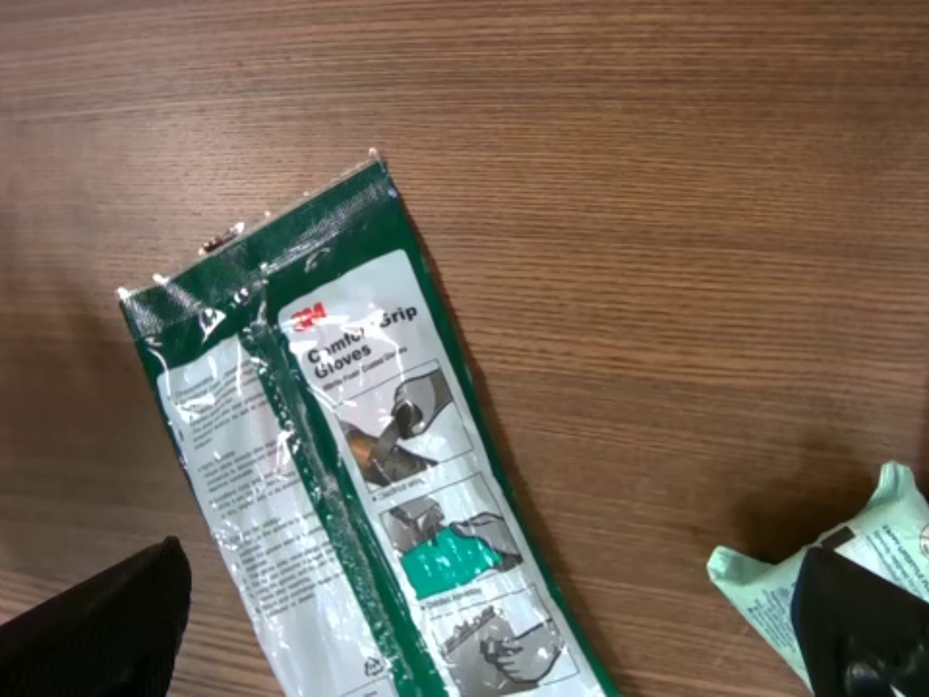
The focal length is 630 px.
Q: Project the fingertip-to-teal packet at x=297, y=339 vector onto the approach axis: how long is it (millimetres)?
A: The fingertips would draw even with the teal packet at x=297, y=339 after a forward move of 177 millimetres.
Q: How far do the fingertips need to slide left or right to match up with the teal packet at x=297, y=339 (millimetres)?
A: I need to move sideways to line up with the teal packet at x=297, y=339, and the move is 85 millimetres left.
